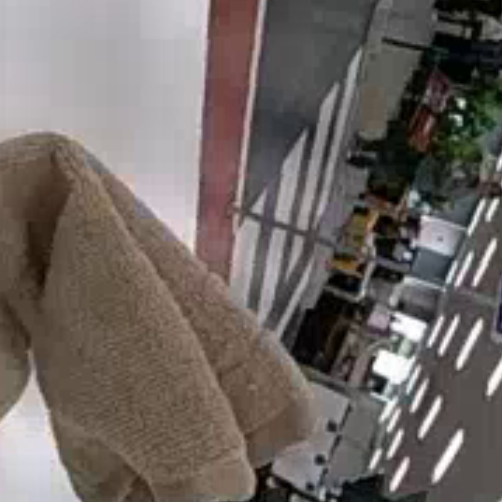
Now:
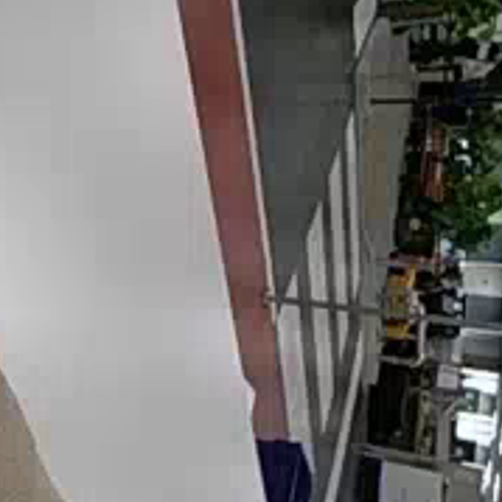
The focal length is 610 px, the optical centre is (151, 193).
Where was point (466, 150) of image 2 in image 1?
[462, 110]
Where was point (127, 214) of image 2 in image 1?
[123, 97]
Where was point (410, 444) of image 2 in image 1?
[328, 367]
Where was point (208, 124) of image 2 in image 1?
[217, 26]
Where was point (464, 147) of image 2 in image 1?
[460, 106]
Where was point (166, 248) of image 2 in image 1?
[151, 136]
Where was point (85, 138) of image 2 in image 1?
[100, 18]
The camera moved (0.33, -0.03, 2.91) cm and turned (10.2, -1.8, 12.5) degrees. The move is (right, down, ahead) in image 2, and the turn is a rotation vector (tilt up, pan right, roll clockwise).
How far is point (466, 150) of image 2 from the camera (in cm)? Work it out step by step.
In image 1: (462, 110)
Lens distortion: small
With the camera's turn undone = (462, 110) rotated by (-10.2, 1.8, -12.5) degrees = (467, 151)
Parallax in x = 467 − 466 = 1 px, too small to triangulate
Depth ≈ 880.2 cm
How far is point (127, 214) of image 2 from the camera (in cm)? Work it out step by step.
In image 1: (123, 97)
Lens distortion: small
With the camera's turn undone = (123, 97) rotated by (-10.2, 1.8, -12.5) degrees = (134, 212)
Parallax in x = 134 − 127 = 7 px, too small to triangulate
Depth ≈ 36.4 cm
